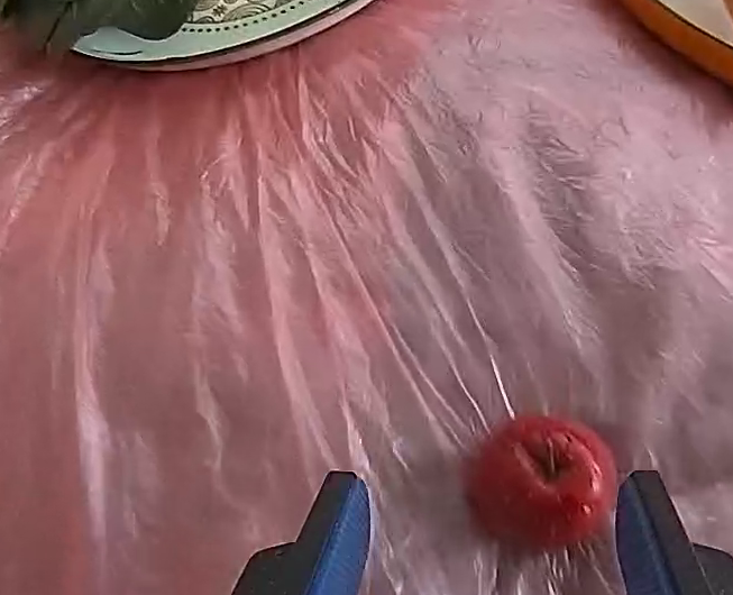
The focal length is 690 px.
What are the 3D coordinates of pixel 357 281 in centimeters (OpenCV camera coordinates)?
(-0.2, -0.4, 18.0)

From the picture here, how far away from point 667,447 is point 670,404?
0.037 ft

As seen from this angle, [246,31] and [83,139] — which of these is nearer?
[83,139]

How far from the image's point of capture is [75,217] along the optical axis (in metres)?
0.194

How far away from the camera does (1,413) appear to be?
16.3cm

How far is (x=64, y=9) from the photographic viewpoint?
8.29 inches

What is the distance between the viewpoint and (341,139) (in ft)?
0.670

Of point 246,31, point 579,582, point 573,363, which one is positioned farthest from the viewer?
point 246,31

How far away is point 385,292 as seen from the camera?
7.03 inches

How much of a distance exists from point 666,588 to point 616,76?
0.605 feet

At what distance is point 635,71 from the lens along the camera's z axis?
0.713ft

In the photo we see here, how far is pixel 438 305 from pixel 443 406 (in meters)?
0.027

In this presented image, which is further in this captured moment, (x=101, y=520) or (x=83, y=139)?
(x=83, y=139)

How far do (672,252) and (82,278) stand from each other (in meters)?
0.164

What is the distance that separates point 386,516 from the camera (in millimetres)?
154

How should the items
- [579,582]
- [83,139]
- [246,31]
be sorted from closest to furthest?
[579,582], [83,139], [246,31]

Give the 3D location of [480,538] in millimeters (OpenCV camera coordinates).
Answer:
(25, 56, 152)

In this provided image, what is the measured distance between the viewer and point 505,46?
0.729 ft

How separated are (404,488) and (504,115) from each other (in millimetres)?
117

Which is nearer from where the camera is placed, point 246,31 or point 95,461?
point 95,461

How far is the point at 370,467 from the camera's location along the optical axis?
0.159 meters

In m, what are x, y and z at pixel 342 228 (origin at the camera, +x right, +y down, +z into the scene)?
(-0.007, -0.019, 0.188)

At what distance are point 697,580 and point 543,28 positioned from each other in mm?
203
